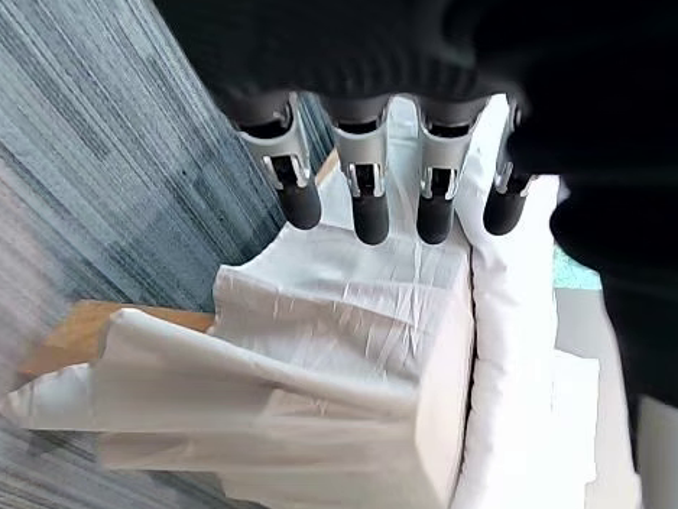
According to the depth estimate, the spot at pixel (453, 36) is 6.5 cm from the camera.
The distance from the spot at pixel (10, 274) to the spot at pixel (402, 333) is 49.1 cm.
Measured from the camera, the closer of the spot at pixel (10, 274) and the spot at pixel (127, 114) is the spot at pixel (10, 274).
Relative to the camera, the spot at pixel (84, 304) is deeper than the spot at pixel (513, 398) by 14.4 cm.
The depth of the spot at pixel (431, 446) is 46.7 cm.
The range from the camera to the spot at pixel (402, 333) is 47.7 cm.
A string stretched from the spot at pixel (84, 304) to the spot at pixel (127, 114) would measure 28.3 cm.
